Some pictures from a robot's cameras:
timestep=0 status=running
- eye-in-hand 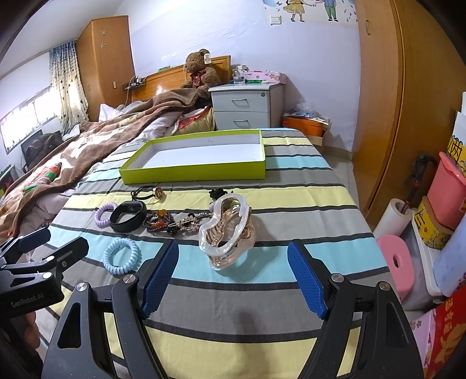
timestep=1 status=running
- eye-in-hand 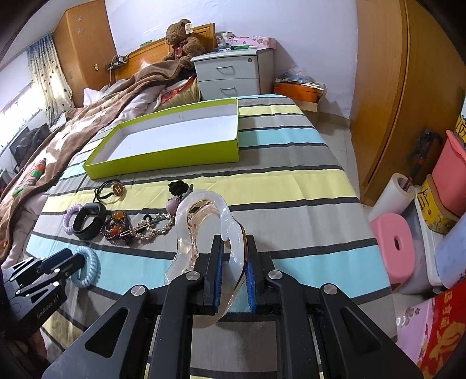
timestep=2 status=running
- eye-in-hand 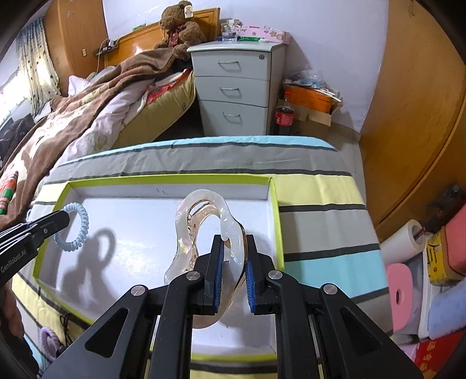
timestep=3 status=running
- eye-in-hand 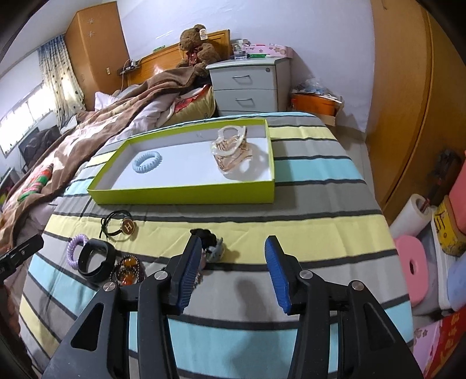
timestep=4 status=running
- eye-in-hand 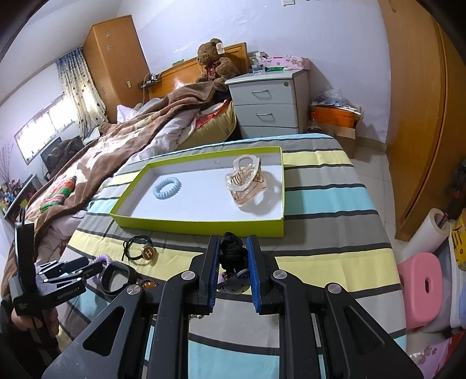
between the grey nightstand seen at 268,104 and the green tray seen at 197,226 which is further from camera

the grey nightstand

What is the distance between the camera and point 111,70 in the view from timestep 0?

141.5 cm

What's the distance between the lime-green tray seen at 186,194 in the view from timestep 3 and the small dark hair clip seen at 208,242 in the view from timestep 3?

6.2 cm

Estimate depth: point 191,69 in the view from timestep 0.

107.5 cm

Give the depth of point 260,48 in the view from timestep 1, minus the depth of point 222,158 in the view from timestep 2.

59.9 cm

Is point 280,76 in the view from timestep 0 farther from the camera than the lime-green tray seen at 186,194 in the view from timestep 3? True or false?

true

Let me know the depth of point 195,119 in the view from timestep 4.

92.8 cm

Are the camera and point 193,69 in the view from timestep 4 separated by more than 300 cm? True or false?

false

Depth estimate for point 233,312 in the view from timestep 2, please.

12.2 cm

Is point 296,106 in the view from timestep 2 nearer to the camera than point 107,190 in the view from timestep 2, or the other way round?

point 107,190 in the view from timestep 2

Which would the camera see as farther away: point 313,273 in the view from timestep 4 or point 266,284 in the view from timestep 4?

point 313,273 in the view from timestep 4

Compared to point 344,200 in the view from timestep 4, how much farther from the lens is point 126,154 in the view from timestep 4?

51.2 cm

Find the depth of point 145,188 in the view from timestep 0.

29.7 cm

